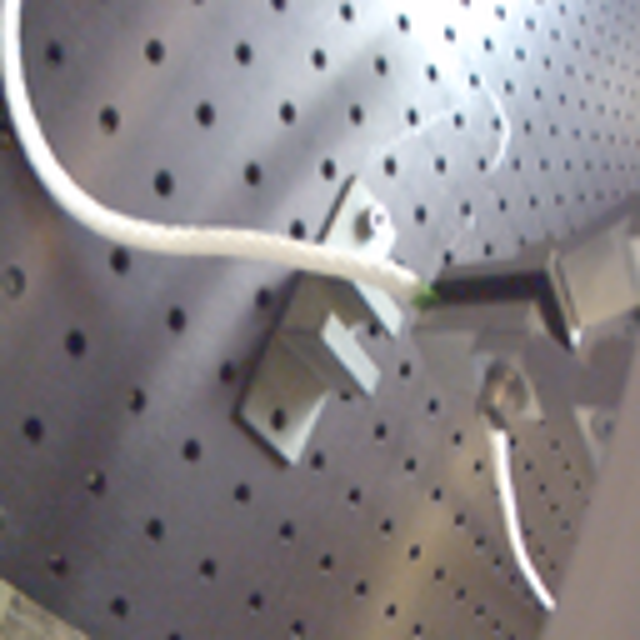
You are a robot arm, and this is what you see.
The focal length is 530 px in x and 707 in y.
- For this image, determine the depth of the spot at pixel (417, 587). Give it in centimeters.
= 25.6
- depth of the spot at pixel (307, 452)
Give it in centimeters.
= 21.2
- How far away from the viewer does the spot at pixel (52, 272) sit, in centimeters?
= 14.9
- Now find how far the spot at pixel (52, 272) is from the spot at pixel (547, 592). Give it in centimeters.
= 35.0
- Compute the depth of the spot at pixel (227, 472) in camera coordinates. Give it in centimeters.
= 19.0
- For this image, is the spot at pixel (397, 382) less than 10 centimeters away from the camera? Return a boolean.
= False
